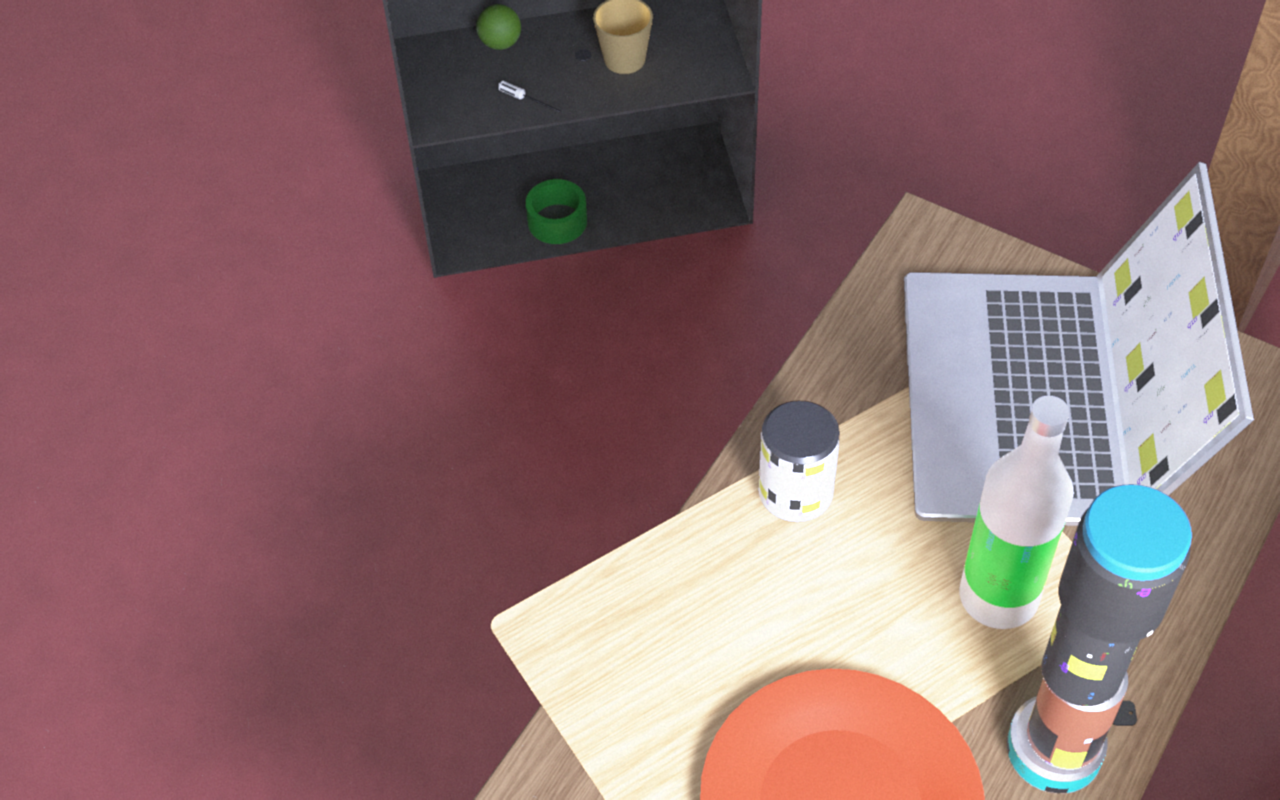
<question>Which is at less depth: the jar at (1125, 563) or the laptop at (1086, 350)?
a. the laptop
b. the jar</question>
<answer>b</answer>
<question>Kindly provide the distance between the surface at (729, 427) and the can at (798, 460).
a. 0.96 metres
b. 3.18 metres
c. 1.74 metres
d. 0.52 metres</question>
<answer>a</answer>
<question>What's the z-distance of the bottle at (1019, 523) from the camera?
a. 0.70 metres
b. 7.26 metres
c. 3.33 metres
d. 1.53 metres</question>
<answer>d</answer>
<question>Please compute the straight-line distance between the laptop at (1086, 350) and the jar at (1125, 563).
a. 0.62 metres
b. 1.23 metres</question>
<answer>a</answer>
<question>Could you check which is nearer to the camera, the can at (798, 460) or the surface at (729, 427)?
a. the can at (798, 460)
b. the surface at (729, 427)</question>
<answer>a</answer>
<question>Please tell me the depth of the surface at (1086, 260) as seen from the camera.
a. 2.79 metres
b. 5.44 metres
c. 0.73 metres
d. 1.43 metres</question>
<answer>a</answer>
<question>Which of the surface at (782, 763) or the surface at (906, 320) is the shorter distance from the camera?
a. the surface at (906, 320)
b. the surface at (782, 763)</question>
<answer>b</answer>
